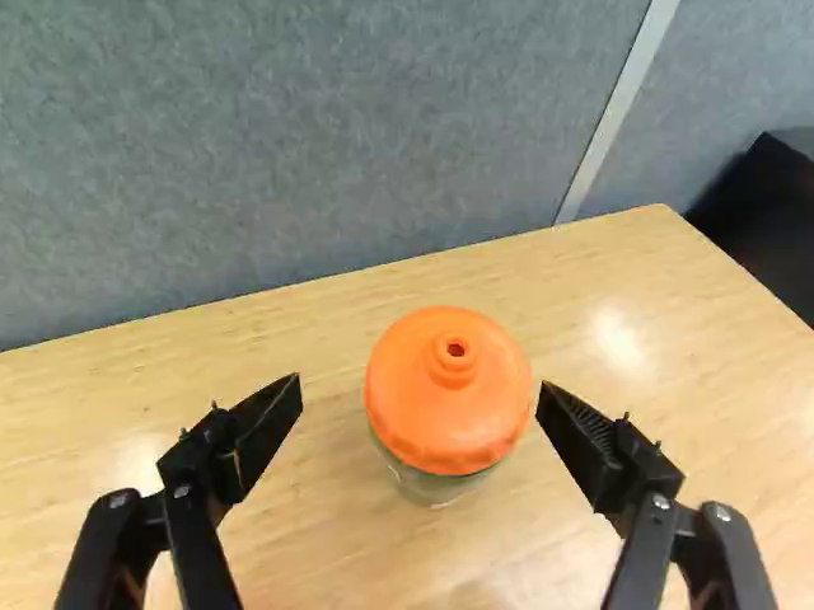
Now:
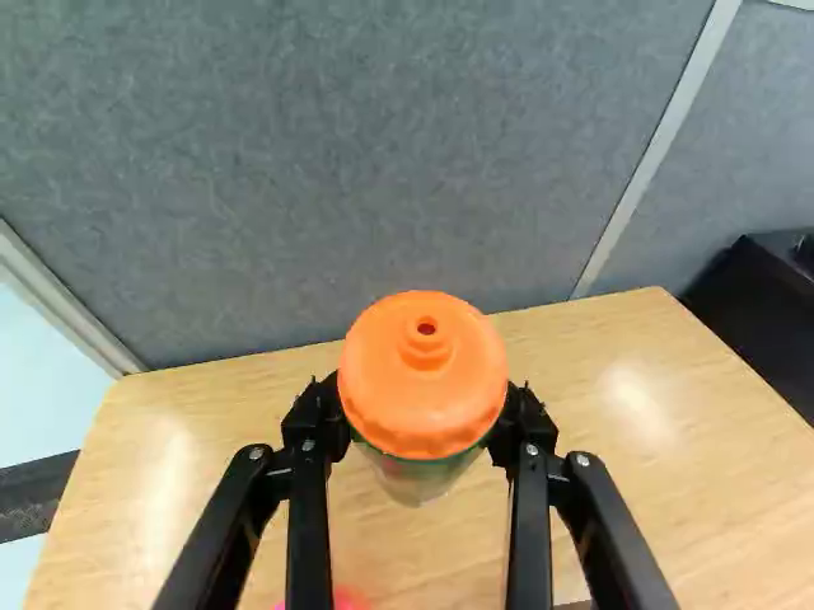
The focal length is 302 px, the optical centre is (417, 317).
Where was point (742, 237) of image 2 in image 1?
[763, 134]
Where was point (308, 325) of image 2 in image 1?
[195, 277]
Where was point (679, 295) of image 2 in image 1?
[681, 217]
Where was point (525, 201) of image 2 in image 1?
[491, 59]
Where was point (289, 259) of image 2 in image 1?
[116, 169]
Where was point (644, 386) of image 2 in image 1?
[650, 328]
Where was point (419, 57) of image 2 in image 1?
out of view
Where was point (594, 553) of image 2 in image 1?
on the gripper
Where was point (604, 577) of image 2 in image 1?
on the gripper
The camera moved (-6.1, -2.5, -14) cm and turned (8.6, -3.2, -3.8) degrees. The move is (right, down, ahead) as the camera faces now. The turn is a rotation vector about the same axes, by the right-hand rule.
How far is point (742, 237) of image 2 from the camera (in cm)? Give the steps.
Same point in image 1: (763, 134)
Lens distortion: too large to triangulate
Depth by eye ≈ 64.9 cm
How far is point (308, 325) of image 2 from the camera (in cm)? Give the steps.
Same point in image 1: (195, 277)
Lens distortion: small
With the camera's turn undone = (195, 277) rotated by (-8.6, 3.2, 3.8) degrees = (224, 310)
Shift in x = 224 - 308 = -84 px
Pixels from centre = 224 - 417 = -193 px
Depth = (focal length * move right - pixels from centre * move ahead) / shift = (302 * (-6.1) - (-193) * (-14)) / (-84) = (-1842.2 - 2702) / (-84) = -4544.2 / (-84) = 54.1 cm
